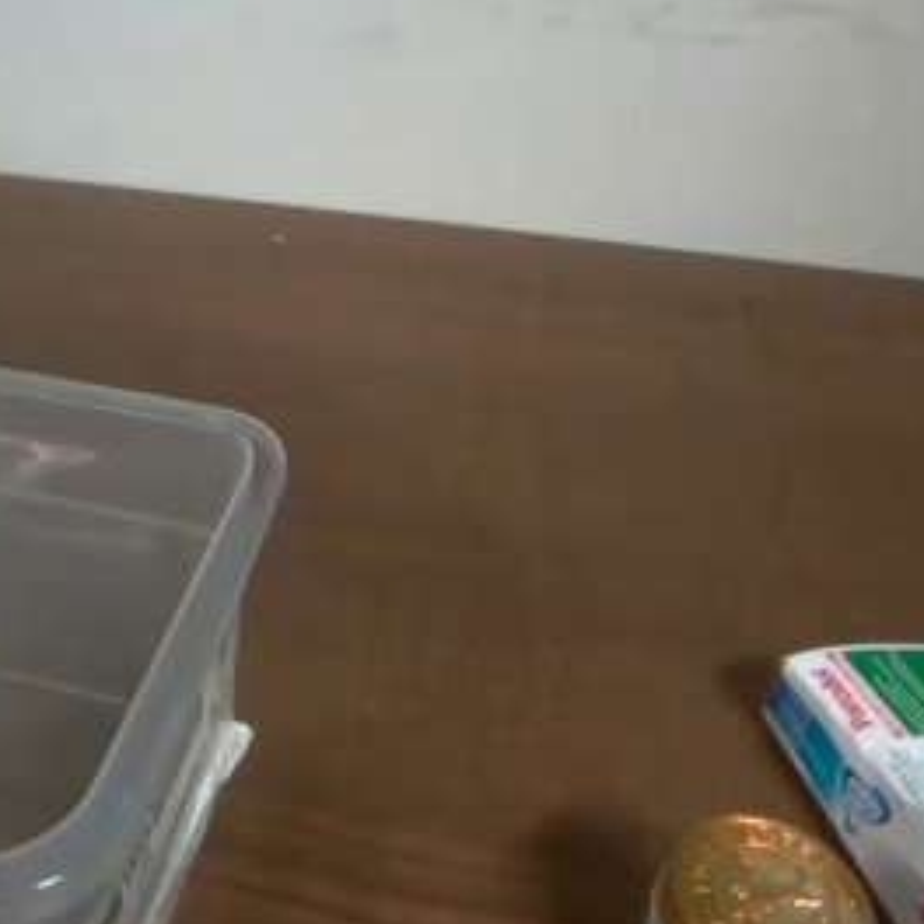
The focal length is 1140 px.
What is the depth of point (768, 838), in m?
0.232
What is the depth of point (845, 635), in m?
0.365
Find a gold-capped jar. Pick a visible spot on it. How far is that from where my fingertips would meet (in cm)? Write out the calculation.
Where the fingertips would meet: pixel (333, 755), depth ≈ 9.5 cm
Gold-capped jar: pixel (761, 908), depth ≈ 22.0 cm
Forward = object depth - fingertip depth = 22.0 - 9.5 = 12.5 cm
Right of the fingertips ≈ 8.3 cm
Down from the fingertips ≈ 7.6 cm
Distance = sqrt(forward^2 + right^2 + down^2) = sqrt(12.5^2 + 8.3^2 + 7.6^2) = 16.8 cm
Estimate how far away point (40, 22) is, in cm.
61.7
